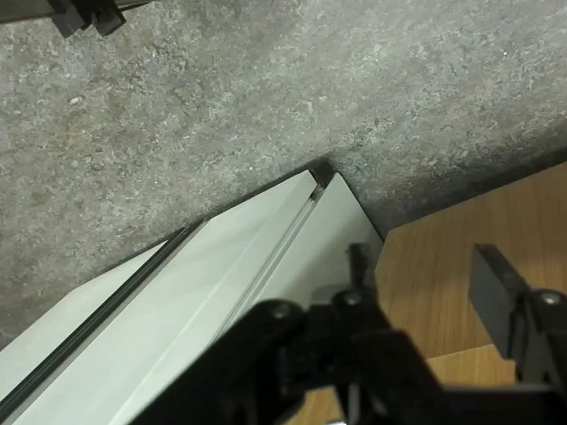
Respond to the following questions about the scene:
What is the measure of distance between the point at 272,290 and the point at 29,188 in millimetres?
1067

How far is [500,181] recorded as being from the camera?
98.2 centimetres

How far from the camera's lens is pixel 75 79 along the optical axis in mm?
1256

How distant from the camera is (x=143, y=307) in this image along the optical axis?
0.784 meters

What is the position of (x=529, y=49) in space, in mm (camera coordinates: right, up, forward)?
(444, 295, 851)

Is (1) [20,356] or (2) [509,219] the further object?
(1) [20,356]

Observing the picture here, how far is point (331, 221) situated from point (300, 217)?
0.363ft

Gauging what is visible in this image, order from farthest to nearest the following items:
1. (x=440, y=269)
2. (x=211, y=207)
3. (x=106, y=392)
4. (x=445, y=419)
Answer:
1. (x=211, y=207)
2. (x=440, y=269)
3. (x=106, y=392)
4. (x=445, y=419)

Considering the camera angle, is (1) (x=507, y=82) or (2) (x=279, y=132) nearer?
(1) (x=507, y=82)

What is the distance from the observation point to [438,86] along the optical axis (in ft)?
3.082

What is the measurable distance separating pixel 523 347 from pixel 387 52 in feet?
2.972

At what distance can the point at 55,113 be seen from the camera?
133.3 centimetres

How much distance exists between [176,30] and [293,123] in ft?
1.053

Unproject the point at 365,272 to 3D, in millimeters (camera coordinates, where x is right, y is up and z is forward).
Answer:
(24, -18, 142)

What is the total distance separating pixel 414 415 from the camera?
0.252 feet

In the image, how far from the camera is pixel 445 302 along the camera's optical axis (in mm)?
651

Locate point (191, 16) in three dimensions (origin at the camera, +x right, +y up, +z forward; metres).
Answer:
(-0.192, 0.416, 1.063)

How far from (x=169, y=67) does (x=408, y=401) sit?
1155 mm

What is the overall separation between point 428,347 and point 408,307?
0.343ft

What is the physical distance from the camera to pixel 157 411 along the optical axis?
9.1cm

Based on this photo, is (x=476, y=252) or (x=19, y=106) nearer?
(x=476, y=252)

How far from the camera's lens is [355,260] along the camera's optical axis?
150 mm

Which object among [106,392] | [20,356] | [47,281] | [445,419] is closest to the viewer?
[445,419]
